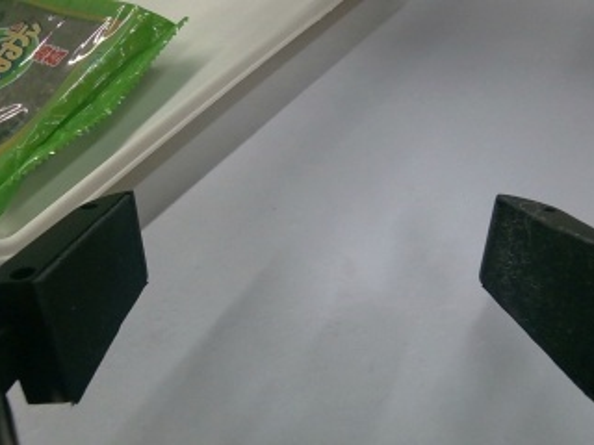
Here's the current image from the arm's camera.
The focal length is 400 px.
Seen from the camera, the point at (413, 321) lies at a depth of thirteen centimetres.
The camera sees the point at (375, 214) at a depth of fifteen centimetres.
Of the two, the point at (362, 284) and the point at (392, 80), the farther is the point at (392, 80).
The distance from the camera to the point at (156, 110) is eighteen centimetres.
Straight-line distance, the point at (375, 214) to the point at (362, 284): three centimetres.
